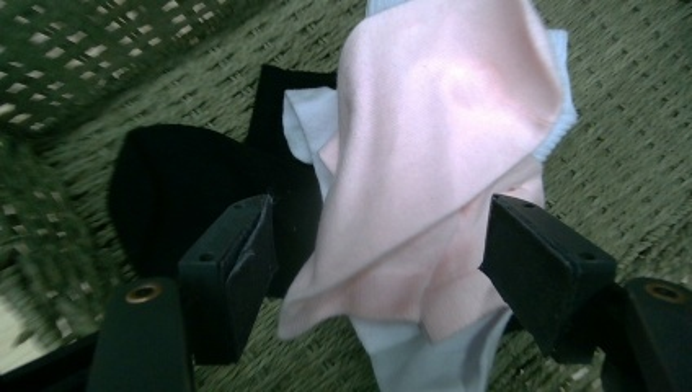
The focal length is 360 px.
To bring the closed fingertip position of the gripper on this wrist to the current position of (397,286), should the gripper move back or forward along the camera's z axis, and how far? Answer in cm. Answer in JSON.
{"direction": "forward", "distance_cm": 3.2}

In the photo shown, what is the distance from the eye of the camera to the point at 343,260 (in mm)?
141

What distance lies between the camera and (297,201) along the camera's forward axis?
16.7 centimetres

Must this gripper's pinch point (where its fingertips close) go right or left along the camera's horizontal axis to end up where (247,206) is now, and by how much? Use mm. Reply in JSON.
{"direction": "left", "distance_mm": 35}

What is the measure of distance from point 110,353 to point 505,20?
181 mm

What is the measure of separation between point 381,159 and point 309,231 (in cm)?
5.1

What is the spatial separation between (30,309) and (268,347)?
98 mm

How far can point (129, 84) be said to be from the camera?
19.1cm

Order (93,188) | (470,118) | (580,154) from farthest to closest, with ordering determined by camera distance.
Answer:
(580,154) → (93,188) → (470,118)

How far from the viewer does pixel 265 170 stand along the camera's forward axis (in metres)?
0.165

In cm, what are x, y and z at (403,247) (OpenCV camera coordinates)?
(2.3, 2.1, 14.4)

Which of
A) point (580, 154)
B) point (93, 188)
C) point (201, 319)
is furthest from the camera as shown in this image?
point (580, 154)

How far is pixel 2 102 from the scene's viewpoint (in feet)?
0.520

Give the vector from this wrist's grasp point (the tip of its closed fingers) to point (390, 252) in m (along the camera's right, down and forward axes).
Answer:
(0.008, 0.015, 0.029)

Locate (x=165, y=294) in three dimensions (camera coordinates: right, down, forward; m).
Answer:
(-0.033, 0.018, 0.064)

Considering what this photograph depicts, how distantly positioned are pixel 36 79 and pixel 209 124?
0.076 metres

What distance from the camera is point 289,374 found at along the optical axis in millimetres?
176

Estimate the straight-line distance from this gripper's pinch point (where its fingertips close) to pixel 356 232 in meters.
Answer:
0.029

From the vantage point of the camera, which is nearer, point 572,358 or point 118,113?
point 572,358

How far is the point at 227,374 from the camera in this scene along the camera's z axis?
17.4 centimetres

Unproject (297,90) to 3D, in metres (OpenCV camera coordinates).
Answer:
(-0.024, -0.052, 0.173)

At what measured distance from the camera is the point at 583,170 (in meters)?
0.204

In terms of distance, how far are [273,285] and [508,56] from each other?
6.09 inches

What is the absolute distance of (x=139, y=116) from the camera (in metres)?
0.189

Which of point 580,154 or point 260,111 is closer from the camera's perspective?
point 260,111

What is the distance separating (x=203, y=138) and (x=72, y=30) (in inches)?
2.76

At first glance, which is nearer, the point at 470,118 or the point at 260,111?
the point at 470,118
